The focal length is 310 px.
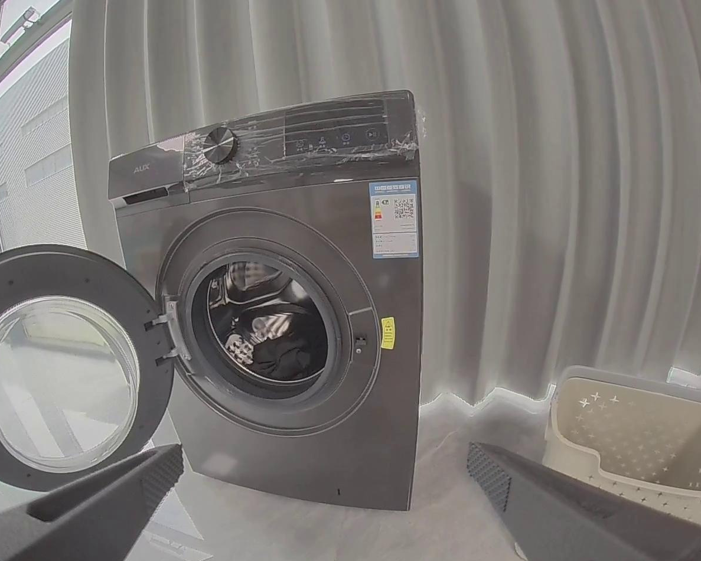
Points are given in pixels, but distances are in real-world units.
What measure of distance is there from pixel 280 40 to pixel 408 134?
0.716m

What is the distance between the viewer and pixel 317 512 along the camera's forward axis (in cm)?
61.3

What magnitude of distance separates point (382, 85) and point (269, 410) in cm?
89.8

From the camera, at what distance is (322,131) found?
40.9 centimetres

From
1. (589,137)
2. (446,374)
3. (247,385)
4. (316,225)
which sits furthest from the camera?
(446,374)

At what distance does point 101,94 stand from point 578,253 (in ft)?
5.610

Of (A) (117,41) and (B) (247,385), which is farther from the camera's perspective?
(A) (117,41)

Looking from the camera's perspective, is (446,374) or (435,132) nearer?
(435,132)

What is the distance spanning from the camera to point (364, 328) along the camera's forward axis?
48.8cm

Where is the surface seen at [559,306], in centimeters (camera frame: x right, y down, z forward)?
(63.5, 7.3, 83.2)

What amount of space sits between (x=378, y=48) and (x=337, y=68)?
14.6cm

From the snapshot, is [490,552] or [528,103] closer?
[490,552]

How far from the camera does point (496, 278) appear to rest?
0.857m

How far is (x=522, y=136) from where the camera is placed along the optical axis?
786mm

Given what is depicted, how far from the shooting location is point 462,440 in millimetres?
818

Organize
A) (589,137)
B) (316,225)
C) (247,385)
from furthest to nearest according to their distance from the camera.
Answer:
(589,137), (247,385), (316,225)

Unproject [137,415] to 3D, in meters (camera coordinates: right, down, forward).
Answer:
(-0.404, 0.258, 0.471)

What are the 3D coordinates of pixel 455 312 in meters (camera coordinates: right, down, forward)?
(0.333, 0.100, 0.945)

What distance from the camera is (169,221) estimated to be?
0.491 meters

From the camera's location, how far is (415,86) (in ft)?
2.381

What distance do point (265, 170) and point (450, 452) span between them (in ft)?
2.767

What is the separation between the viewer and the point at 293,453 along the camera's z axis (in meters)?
0.586

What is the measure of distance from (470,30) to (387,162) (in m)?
0.634
